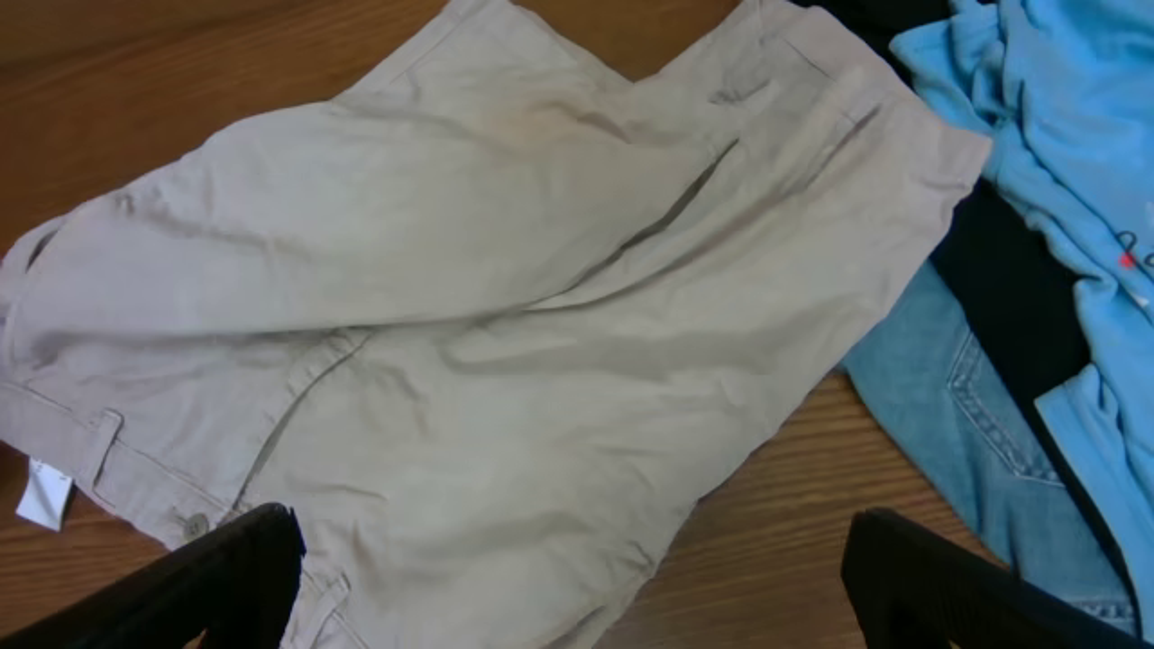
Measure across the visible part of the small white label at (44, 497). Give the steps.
Actual span ≈ 3.6 cm
Edges: (38, 522), (52, 468)
Span in pixels = sqrt((52 - 38)^2 + (522 - 468)^2) = 56 px
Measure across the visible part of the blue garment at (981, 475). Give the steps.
Actual span ≈ 5.6 cm
Edges: (945, 497), (1037, 443)
Span in pixels = sqrt((1037 - 945)^2 + (497 - 443)^2) = 107 px
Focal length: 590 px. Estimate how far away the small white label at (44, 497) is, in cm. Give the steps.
Distance = focal length * actual span / span in pixels = 590 * 3.6 / 56 = 37.9 cm
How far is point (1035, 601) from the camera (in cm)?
6.2
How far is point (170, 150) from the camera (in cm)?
44.8
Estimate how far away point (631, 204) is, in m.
0.40
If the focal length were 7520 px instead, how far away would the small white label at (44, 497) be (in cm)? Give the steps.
Distance = focal length * actual span / span in pixels = 7520 * 3.6 / 56 = 483.4 cm
